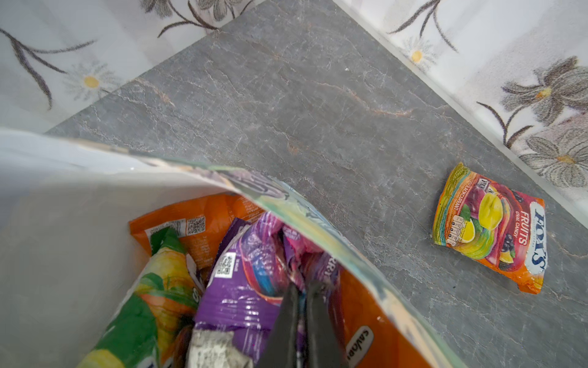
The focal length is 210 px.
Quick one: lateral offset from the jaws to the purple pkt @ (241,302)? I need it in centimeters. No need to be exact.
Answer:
That's 3 cm left.
